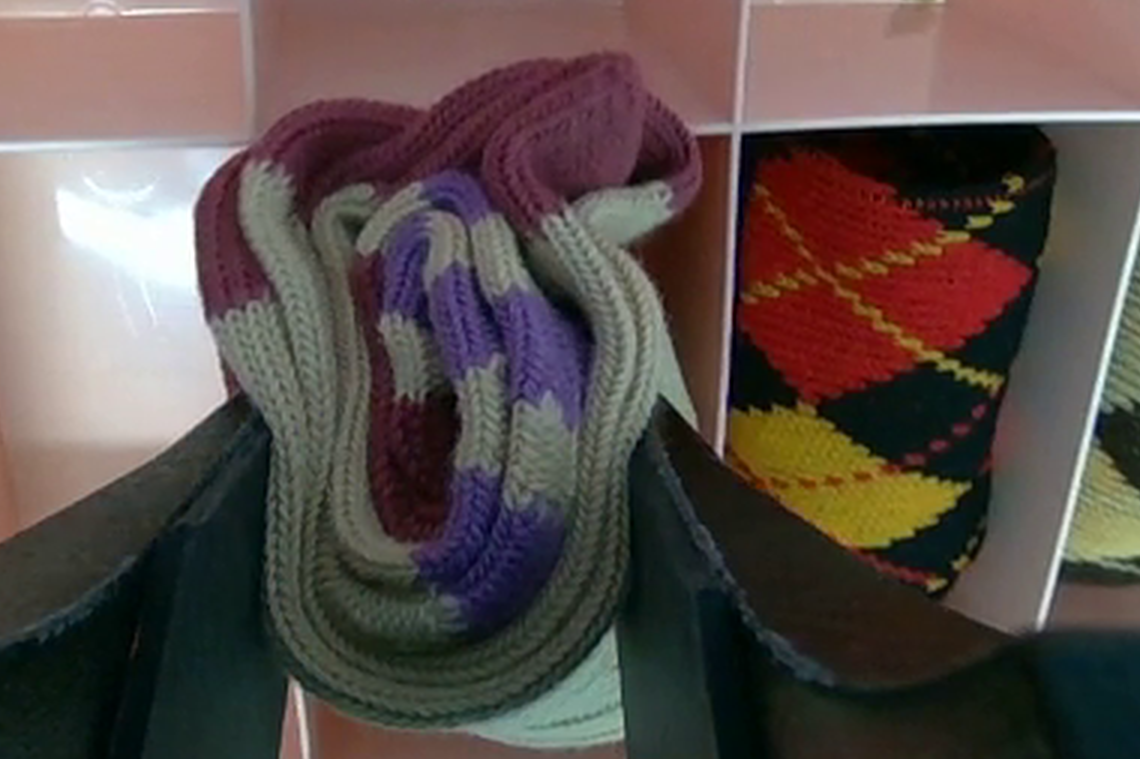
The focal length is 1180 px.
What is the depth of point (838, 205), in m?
0.163
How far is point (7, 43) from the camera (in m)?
0.181
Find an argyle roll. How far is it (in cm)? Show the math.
Pixel: (433, 307)
Opposite edges: (448, 97), (448, 727)
Size in pixels = 727 − 97 = 630 px
True size ≈ 6.8 cm
Distance from the camera = focal length × true size ÷ size in pixels = 1180 × 6.8 ÷ 630 = 12.7 cm
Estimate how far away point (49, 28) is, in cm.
18.9
